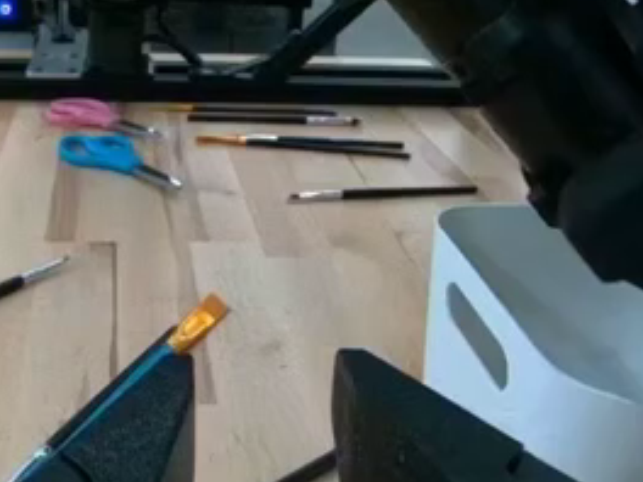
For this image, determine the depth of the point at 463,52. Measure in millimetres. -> About 299 mm.
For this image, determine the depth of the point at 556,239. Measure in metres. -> About 0.381 m.
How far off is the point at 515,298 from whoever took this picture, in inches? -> About 15.2 in.
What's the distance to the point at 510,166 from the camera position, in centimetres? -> About 65.0 cm.
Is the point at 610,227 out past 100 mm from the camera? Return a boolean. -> True
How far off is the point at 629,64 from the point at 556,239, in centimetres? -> About 10.9 cm.
